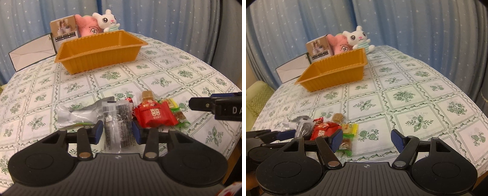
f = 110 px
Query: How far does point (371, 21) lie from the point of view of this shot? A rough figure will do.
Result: The camera is 637 mm from point (371, 21).
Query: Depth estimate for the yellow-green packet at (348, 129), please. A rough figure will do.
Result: About 212 mm.
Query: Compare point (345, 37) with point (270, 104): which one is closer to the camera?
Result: Closer: point (270, 104)
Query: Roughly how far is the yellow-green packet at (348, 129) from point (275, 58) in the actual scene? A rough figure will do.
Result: Straight line: 1383 mm.
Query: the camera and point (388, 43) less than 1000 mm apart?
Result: Yes.
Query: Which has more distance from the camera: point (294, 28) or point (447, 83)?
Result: Farther: point (294, 28)
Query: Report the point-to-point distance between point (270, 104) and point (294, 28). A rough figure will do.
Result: It comes to 746 mm.
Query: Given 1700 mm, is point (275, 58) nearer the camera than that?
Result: Yes.
